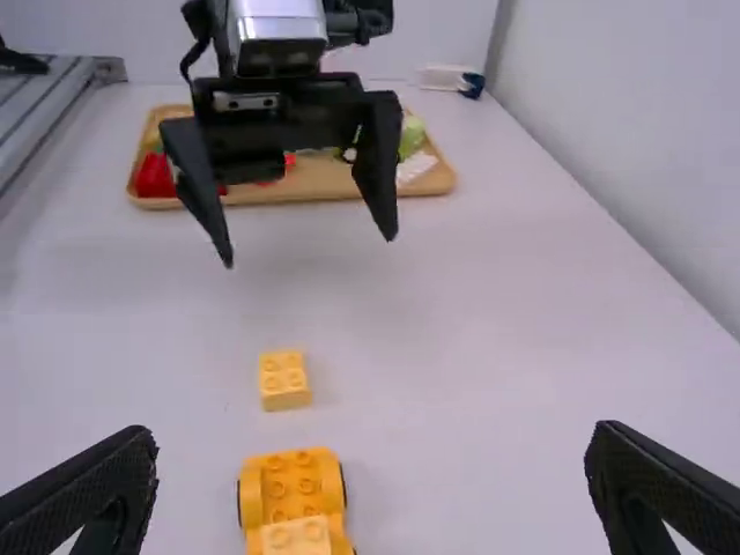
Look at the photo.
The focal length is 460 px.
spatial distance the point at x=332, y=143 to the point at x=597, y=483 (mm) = 261
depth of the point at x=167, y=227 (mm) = 459
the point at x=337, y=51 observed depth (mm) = 774
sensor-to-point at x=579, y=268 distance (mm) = 462
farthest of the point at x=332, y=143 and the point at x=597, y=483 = point at x=332, y=143
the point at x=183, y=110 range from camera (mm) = 661
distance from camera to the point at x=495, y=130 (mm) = 711
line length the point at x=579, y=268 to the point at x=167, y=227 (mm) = 423
